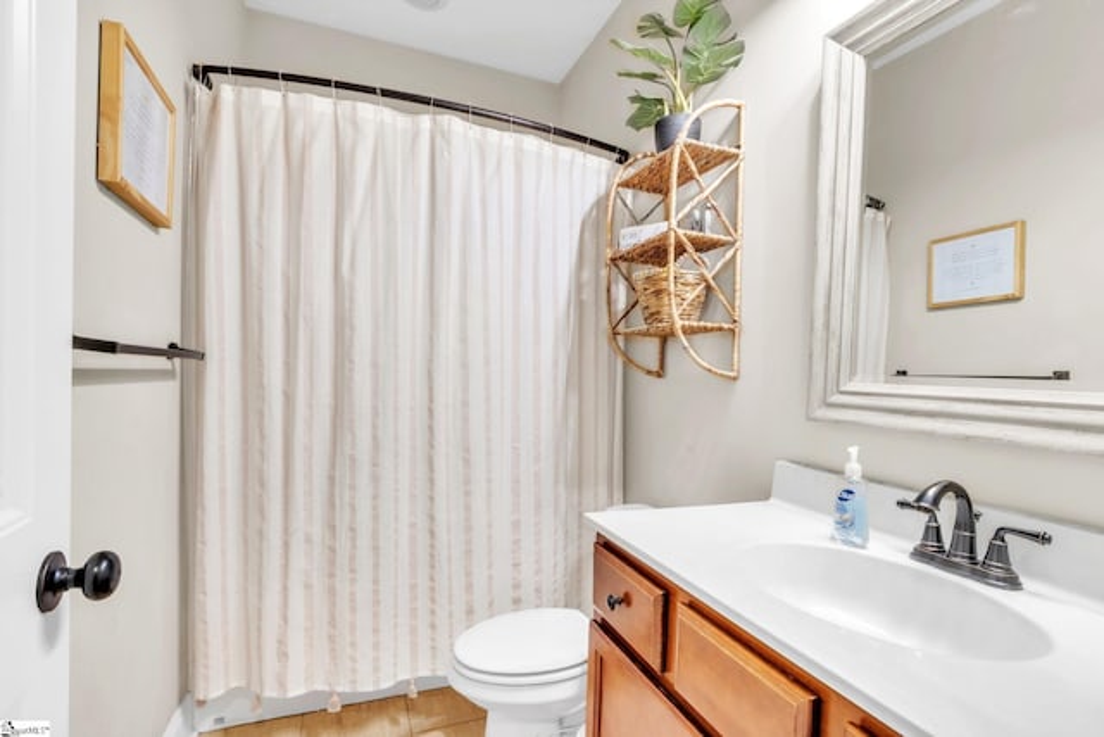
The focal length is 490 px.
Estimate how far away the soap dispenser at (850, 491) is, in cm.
90.8
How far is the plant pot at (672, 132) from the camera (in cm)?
136.3
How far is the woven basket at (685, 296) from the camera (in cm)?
135.5
